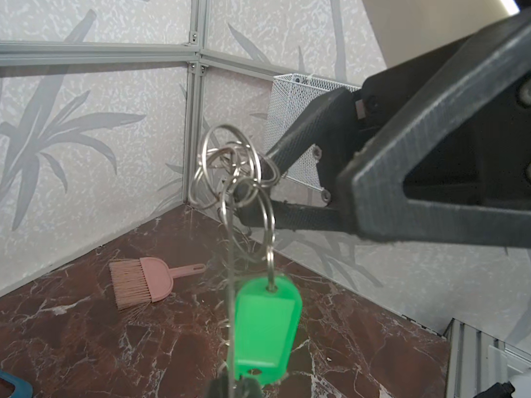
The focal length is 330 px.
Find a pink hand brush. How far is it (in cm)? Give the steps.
Location: (142, 277)
Edge pixels: (114, 286), (205, 268)
Size in the image = sqrt((205 - 114)^2 + (286 - 268)^2) = 93 px
Real size: about 19.1 cm
Distance from the camera = focal length * real size / size in the image = 330 * 19.1 / 93 = 67.8 cm
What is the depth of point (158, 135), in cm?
85.0
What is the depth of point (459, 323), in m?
0.686
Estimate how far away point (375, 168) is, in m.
0.078
